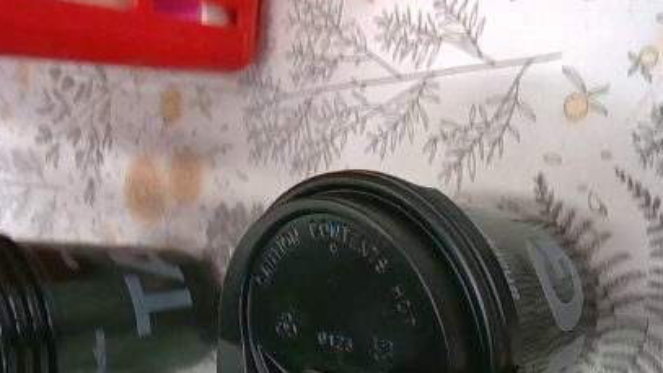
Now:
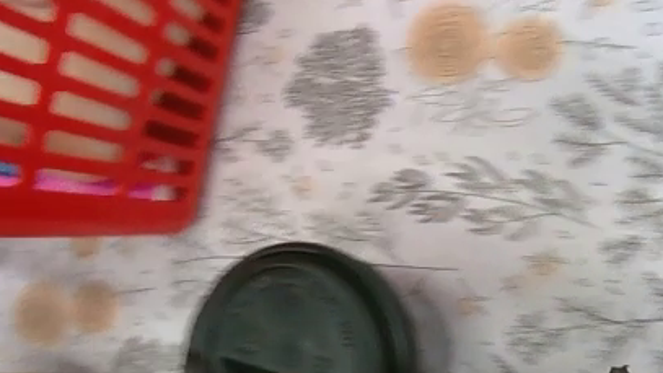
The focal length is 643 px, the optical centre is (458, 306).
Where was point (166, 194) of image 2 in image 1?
[217, 17]
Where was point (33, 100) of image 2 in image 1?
out of view
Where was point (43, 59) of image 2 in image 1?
out of view
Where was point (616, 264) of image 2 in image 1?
out of view
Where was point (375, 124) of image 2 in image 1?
out of view
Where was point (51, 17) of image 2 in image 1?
out of view
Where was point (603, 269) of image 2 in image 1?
out of view
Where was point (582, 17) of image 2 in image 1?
out of view
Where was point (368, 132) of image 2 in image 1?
out of view
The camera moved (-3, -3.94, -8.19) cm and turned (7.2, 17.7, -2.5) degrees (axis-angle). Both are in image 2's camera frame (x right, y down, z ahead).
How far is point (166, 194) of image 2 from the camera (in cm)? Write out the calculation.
Same point in image 1: (217, 17)
Lens distortion: small
With the camera's turn undone = (217, 17) rotated by (-7.2, -17.7, 2.5) degrees = (-13, 52)
Parallax in x = -13 - 166 = -179 px
Pixels from centre = -13 - 458 = -471 px
Depth = (focal length * move right - pixels from centre * move ahead) / parallax = (643 * (-3) - (-471) * (-8.19)) / (-179) = (-1929 - 3857.49) / (-179) = -5786.49 / (-179) = 32.3 cm
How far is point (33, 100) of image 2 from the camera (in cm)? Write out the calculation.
Same point in image 1: out of view, so can't triangulate
Estimated depth ~ 23.1 cm
